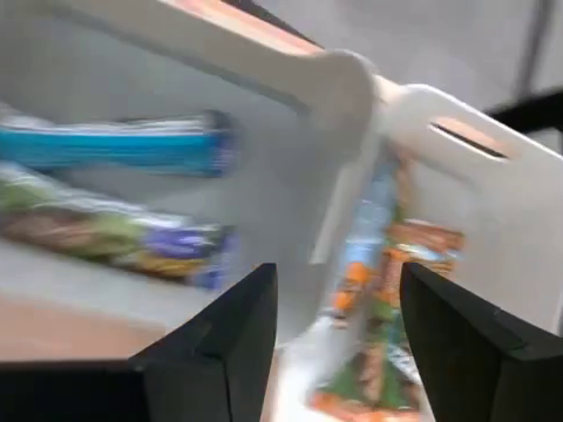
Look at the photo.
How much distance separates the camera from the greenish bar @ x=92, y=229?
approximately 18.9 cm
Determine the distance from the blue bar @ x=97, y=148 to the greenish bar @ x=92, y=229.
approximately 4.1 cm
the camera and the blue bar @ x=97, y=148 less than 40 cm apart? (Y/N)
Y
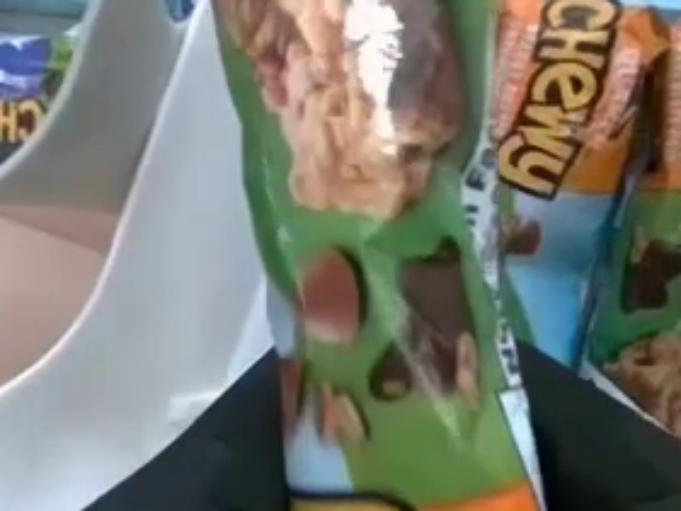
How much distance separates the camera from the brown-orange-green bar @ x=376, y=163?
approximately 6.0 cm
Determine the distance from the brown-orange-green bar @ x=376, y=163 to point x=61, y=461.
approximately 8.1 cm
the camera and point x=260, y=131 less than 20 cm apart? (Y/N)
Y
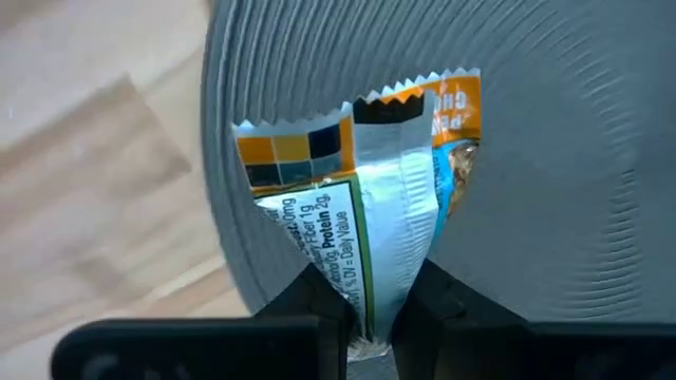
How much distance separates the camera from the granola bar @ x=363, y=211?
approximately 6.8 cm
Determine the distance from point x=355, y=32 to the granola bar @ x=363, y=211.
approximately 8.7 cm
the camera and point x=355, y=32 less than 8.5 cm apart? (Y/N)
N
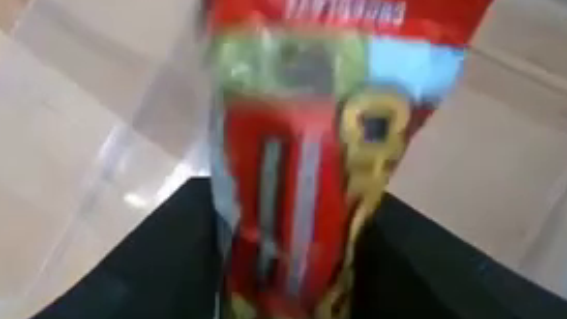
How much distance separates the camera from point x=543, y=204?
approximately 16.9 cm
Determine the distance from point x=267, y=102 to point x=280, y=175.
approximately 0.9 cm
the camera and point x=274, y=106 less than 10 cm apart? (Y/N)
Y
